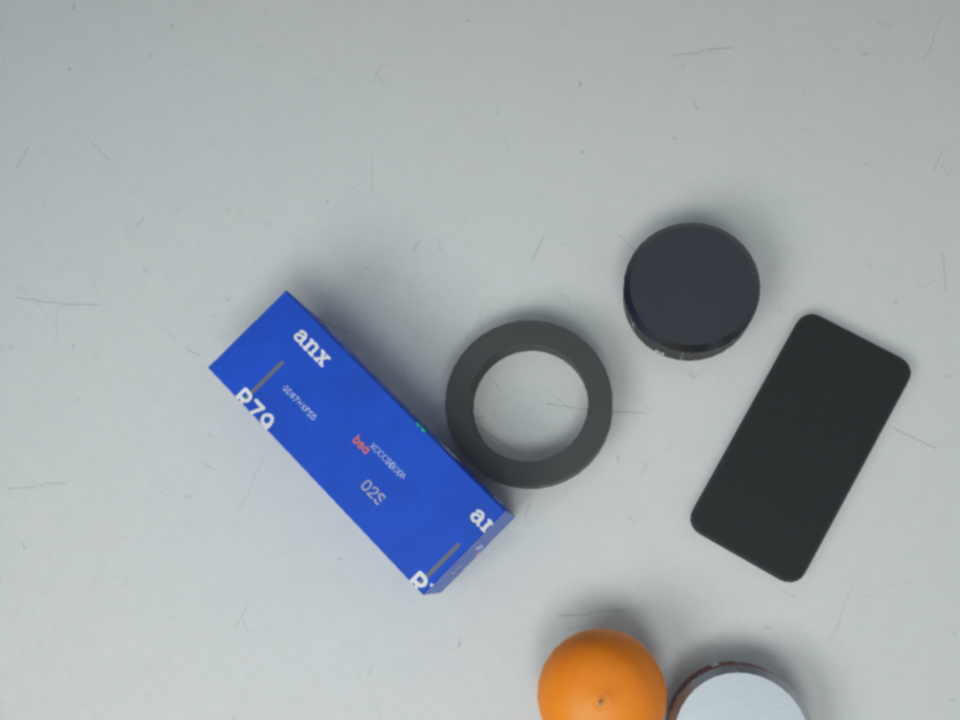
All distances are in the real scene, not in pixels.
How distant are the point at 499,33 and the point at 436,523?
13.95 inches

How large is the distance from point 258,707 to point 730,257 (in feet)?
1.364

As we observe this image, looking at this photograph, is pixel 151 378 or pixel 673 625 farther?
pixel 151 378

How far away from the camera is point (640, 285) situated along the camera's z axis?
676mm

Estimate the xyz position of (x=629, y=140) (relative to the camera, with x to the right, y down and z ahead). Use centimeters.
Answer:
(10.2, -15.0, 73.2)

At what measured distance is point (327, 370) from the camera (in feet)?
2.145

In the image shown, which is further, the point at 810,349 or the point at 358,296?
the point at 358,296

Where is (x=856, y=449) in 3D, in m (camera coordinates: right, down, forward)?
(0.234, 0.056, 0.667)

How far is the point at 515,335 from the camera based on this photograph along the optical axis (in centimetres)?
69.1

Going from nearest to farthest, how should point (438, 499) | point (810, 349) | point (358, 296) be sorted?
1. point (438, 499)
2. point (810, 349)
3. point (358, 296)

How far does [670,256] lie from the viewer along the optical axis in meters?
0.677

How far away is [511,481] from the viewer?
2.208 ft

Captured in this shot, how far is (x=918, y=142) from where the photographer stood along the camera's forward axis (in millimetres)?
708

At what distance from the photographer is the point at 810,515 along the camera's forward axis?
0.663 metres

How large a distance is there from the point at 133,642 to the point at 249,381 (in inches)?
7.86

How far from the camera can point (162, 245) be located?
2.489 ft

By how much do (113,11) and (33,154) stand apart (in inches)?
4.84
